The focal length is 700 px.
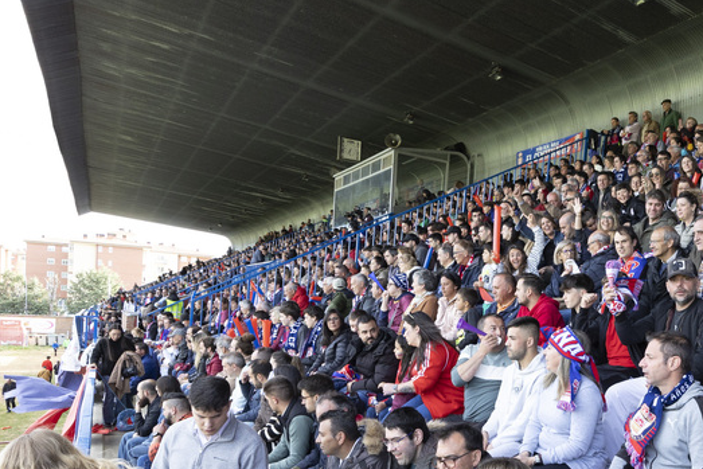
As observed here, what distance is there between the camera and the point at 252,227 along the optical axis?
4419 cm

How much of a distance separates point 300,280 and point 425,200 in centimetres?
410

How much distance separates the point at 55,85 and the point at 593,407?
67.8ft

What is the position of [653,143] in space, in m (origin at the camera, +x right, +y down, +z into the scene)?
(5.47, -1.71, 12.15)

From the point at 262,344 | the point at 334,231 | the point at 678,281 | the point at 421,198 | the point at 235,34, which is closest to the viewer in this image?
the point at 678,281

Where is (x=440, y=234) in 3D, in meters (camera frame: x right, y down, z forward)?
(1.69, 0.01, 13.13)

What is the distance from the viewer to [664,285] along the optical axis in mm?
5565

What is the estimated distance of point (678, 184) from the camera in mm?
7903

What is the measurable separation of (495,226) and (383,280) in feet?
7.39

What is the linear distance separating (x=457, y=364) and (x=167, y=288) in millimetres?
29791

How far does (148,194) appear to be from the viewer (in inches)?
1520

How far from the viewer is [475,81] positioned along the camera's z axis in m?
17.3

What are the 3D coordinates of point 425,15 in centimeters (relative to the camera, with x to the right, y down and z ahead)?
(153, -415, 1415)

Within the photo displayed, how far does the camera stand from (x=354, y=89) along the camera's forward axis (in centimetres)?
1895

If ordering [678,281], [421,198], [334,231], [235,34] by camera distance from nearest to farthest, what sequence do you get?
[678,281], [235,34], [421,198], [334,231]

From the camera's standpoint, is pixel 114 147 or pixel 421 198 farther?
pixel 114 147

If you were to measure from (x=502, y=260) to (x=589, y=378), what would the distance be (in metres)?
5.09

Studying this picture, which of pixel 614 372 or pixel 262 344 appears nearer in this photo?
pixel 614 372

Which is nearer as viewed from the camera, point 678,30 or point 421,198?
point 678,30

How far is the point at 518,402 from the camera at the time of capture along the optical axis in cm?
463

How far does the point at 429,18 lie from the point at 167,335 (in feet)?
29.7

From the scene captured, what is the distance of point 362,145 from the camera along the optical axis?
953 inches

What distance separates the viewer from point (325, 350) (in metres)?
8.88
